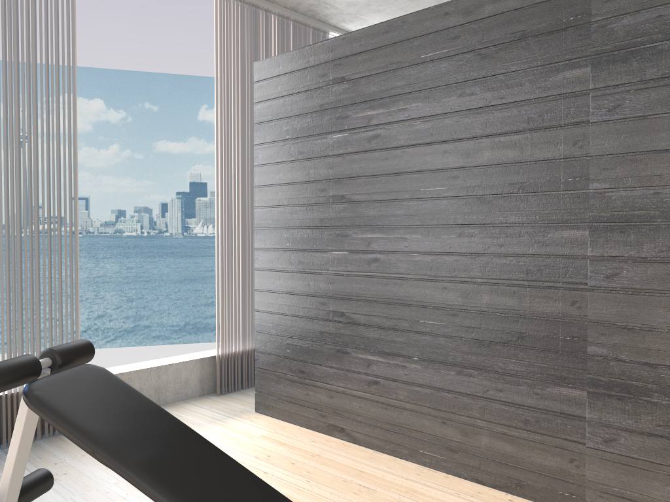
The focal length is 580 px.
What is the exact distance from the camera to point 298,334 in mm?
3307

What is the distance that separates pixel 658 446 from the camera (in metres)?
2.06

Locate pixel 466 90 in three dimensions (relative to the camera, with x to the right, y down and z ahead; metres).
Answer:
(0.58, -0.71, 2.55)

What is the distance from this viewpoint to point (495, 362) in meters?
2.48

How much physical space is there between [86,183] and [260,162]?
29613mm

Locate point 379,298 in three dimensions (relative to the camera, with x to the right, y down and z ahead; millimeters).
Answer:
(224, 237, 2900)

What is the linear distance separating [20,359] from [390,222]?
173cm

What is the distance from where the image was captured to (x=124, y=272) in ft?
101

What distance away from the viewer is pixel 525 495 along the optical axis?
7.88 ft

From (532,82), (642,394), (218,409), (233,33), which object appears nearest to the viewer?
(642,394)

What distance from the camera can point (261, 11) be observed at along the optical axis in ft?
13.7

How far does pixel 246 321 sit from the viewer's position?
410cm

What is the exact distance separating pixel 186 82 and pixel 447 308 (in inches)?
1243

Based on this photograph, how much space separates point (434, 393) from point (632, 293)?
3.24 feet

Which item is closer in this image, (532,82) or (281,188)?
(532,82)

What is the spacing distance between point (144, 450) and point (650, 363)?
1725 mm

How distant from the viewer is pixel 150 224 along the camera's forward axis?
3119 cm

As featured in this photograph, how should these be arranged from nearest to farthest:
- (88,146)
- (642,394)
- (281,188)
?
(642,394) → (281,188) → (88,146)

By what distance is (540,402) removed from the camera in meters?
2.35

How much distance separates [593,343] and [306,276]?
61.5 inches

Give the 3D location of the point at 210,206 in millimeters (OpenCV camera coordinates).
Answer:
(-6892, -2442, 32083)

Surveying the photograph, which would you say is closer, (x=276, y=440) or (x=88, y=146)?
(x=276, y=440)

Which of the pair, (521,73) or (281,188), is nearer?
(521,73)
